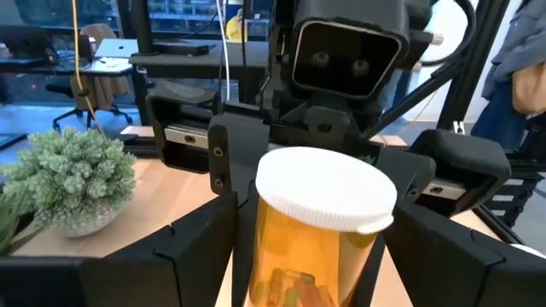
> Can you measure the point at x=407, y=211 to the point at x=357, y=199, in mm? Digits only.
18
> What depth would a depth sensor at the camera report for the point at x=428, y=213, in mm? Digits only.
83
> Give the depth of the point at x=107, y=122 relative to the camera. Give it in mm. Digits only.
2835
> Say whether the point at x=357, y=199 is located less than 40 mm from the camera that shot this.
Nope.
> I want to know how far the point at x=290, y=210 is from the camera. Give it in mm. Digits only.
77
